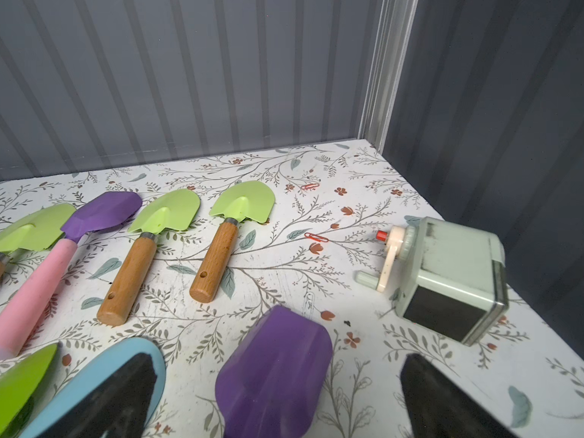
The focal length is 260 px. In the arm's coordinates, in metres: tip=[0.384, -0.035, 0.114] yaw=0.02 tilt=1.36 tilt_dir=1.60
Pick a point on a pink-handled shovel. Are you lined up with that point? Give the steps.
Pink-handled shovel: at (274, 377)
Where the gripper would land if lowered vertically: (282, 437)
Gap right in the image ≈ -0.004 m
Gap up in the image ≈ 0.028 m
Image right, in the arm's axes = (cos(yaw), sin(yaw)) = (cos(0.02), sin(0.02)) = (1.000, 0.020)
Image up, in the arm's axes = (-sin(yaw), cos(yaw)) = (-0.020, 1.000)
Move = gap right × image right + gap up × image up = -0.004 × (1.000, 0.020) + 0.028 × (-0.020, 1.000) = (-0.005, 0.028) m
New position = tip + move = (0.384, -0.035) + (-0.005, 0.028) = (0.379, -0.007) m
Distance to move = √((-0.005)² + 0.028²) = 0.028 m
Lined up (within 0.02 m)? 0.028 ≥ 0.02, so no
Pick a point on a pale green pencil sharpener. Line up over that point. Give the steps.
Pale green pencil sharpener: at (448, 279)
Where the gripper would land if lowered vertically: (282, 437)
Gap right in the image ≈ 0.117 m
Gap up in the image ≈ 0.076 m
Image right, in the arm's axes = (cos(yaw), sin(yaw)) = (cos(0.02), sin(0.02)) = (1.000, 0.020)
Image up, in the arm's axes = (-sin(yaw), cos(yaw)) = (-0.020, 1.000)
Move = gap right × image right + gap up × image up = 0.117 × (1.000, 0.020) + 0.076 × (-0.020, 1.000) = (0.115, 0.078) m
New position = tip + move = (0.384, -0.035) + (0.115, 0.078) = (0.499, 0.043) m
Distance to move = √(0.115² + 0.078²) = 0.139 m
Already lined up (within 0.02 m)? 0.139 ≥ 0.02, so no
